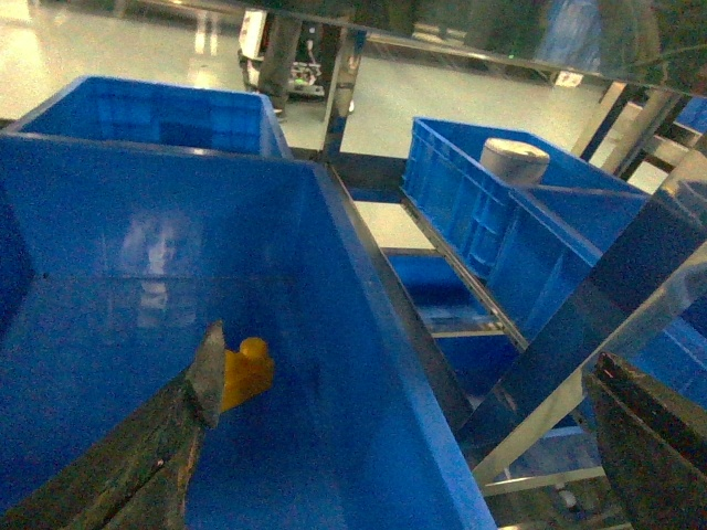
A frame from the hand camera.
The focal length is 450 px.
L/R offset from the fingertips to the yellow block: Left: 0.117 m.
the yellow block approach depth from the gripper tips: 0.242 m.
